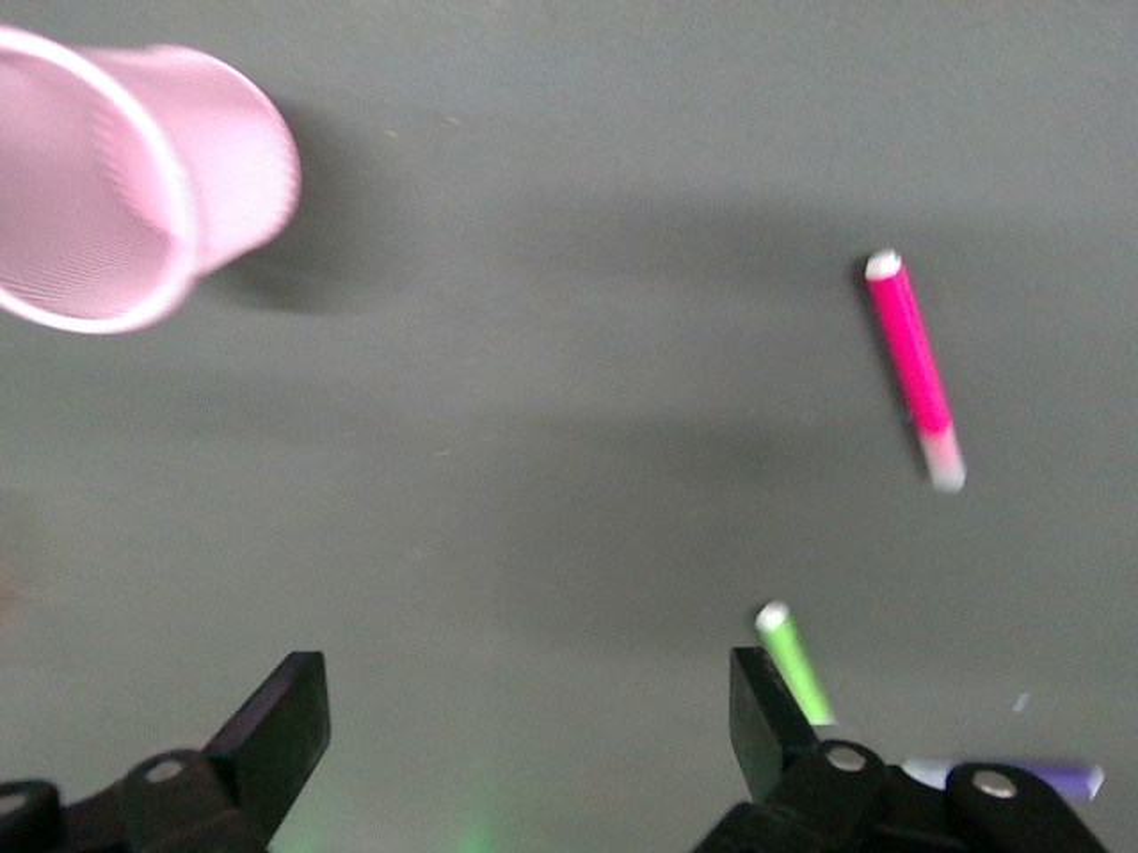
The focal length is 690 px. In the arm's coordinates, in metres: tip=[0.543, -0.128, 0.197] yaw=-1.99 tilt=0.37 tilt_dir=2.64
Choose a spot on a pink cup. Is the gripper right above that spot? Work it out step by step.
Pink cup: at (96, 205)
Spot straight below the gripper: (563, 378)
Error right in the picture ≈ -0.188 m
Error up in the picture ≈ 0.093 m
Picture right, in the arm's axes = (cos(yaw), sin(yaw)) = (cos(-1.99), sin(-1.99)) = (-0.407, -0.913)
Picture up, in the arm's axes = (-sin(yaw), cos(yaw)) = (0.913, -0.407)
Move = error right * picture right + error up * picture up = -0.188 * (-0.407, -0.913) + 0.093 * (0.913, -0.407) = (0.161, 0.134) m
Goal = tip + move = (0.543, -0.128) + (0.161, 0.134) = (0.704, 0.006) m
Length of the move = sqrt(0.161^2 + 0.134^2) = 0.209 m
Lined up (within 0.02 m)? 0.209 >= 0.02, so no
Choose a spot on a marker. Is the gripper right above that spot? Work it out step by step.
Marker: at (886, 276)
Spot straight below the gripper: (563, 378)
Error right in the picture ≈ 0.146 m
Error up in the picture ≈ 0.052 m
Picture right, in the arm's axes = (cos(yaw), sin(yaw)) = (cos(-1.99), sin(-1.99)) = (-0.407, -0.913)
Picture up, in the arm's axes = (-sin(yaw), cos(yaw)) = (0.913, -0.407)
Move = error right * picture right + error up * picture up = 0.146 * (-0.407, -0.913) + 0.052 * (0.913, -0.407) = (-0.012, -0.154) m
Goal = tip + move = (0.543, -0.128) + (-0.012, -0.154) = (0.531, -0.282) m
Length of the move = sqrt((-0.012)^2 + (-0.154)^2) = 0.154 m
Lined up (within 0.02 m)? 0.154 >= 0.02, so no
